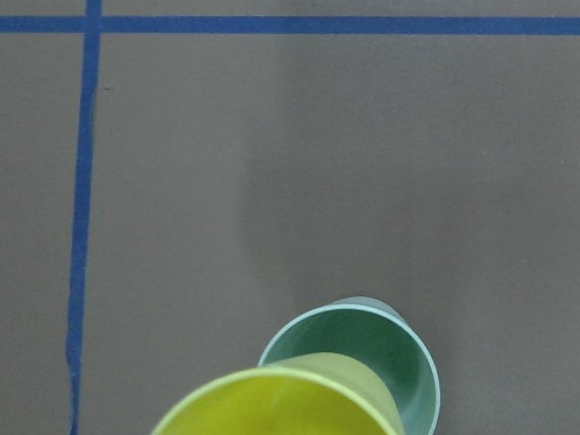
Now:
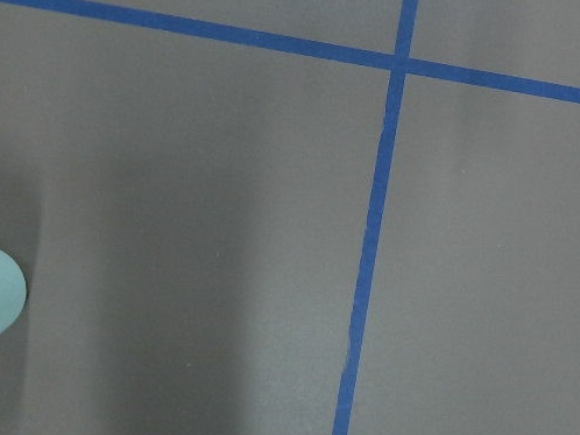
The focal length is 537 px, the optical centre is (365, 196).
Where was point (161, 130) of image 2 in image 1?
[533, 144]
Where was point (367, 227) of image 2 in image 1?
out of view
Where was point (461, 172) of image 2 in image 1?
out of view
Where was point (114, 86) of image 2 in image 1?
[476, 104]
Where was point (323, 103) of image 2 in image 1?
out of view
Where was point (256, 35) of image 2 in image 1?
out of view
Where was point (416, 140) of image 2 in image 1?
out of view
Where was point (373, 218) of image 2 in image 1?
out of view
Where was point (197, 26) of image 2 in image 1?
[557, 24]
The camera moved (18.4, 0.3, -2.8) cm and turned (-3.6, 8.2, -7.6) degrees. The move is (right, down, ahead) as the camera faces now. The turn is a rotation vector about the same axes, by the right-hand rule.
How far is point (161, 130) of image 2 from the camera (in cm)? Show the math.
Match in image 1: (533, 144)
Lens distortion: small
Corrected for the turn = (533, 144) rotated by (3.6, -8.2, 7.6) degrees = (460, 129)
Shift in x = 460 - 161 = 299 px
Pixels from centre = 460 - 365 = 95 px
Depth = (focal length · move right - pixels from centre · move ahead) / shift = (537 · 18.4 - 95 · (-2.8)) / 299 = (9880.8 - (-266)) / 299 = 10146.8 / 299 = 33.9 cm
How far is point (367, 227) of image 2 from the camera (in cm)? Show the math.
Match in image 1: out of view, so can't triangulate
Estimated depth ≈ 35.3 cm
